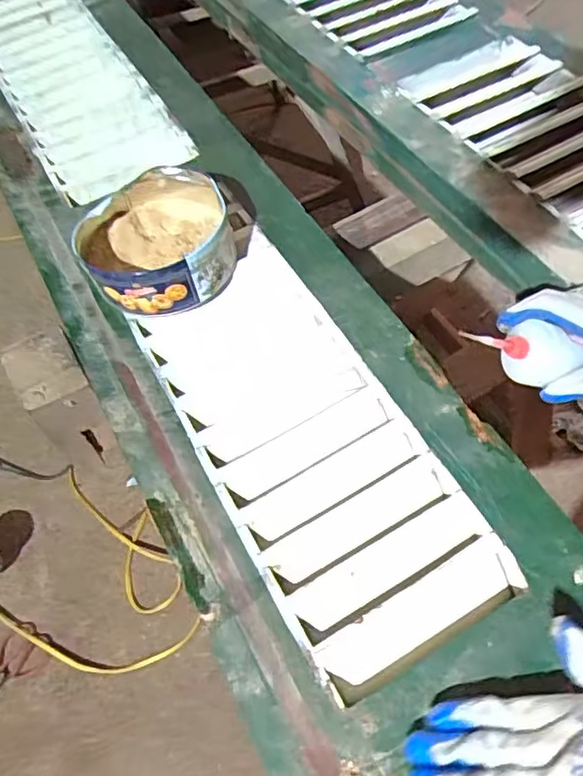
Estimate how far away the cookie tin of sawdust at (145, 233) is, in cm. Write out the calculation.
Edges: (71, 241), (235, 241)
Real span ~ 16.3 cm
Apparent span = 235 - 71 = 164 px
Focal length ~ 620 px
Depth = focal length * real span / apparent span = 620 * 16.3 / 164 = 61.6 cm
